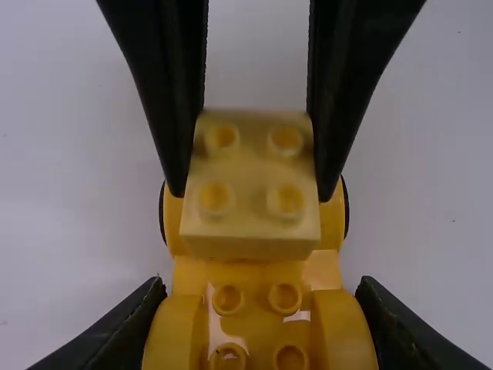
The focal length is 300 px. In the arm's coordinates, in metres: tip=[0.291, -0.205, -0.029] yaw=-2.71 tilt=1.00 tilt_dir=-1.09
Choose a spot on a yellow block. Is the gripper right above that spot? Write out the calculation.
Yellow block: at (250, 202)
Going straight down, the gripper lands at: (254, 297)
Offset right in the image: about 0.002 m
Offset up in the image: about 0.016 m
Image right, in the arm's axes = (cos(yaw), sin(yaw)) = (cos(-2.71), sin(-2.71)) = (-0.908, -0.418)
Image up, in the arm's axes = (-sin(yaw), cos(yaw)) = (0.418, -0.908)
Move = offset right * image right + offset up * image up = 0.002 * (-0.908, -0.418) + 0.016 * (0.418, -0.908) = (0.005, -0.015) m
New position = tip + move = (0.291, -0.205) + (0.005, -0.015) = (0.296, -0.220) m
Length of the move = sqrt(0.005^2 + (-0.015)^2) = 0.016 m
Lined up (within 0.02 m)? 0.016 < 0.02, so yes
